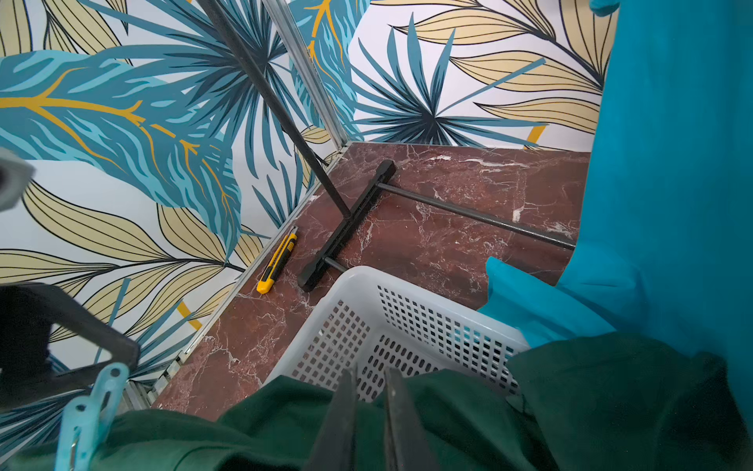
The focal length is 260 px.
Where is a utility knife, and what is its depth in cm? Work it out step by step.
Location: (277, 265)
Opposite edges: (259, 292), (296, 231)
Size in pixels = √((296 − 259)² + (292 − 231)²) = 71 px
True size ≈ 14.3 cm
Depth = focal length × true size / size in pixels = 260 × 14.3 / 71 = 52.4 cm
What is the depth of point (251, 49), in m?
0.579
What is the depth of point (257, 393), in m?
0.275
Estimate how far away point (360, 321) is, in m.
0.375
